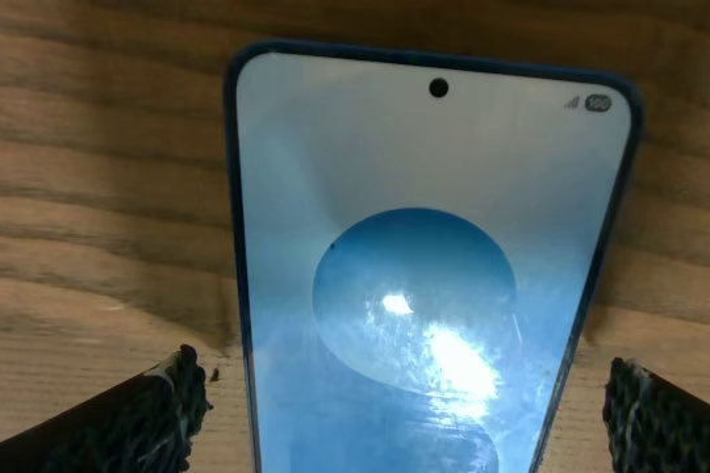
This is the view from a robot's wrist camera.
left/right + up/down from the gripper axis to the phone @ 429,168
right by 0.5 centimeters; up by 4.8 centimeters
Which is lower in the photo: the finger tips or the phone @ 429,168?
the finger tips
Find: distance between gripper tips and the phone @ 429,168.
about 4.9 centimeters
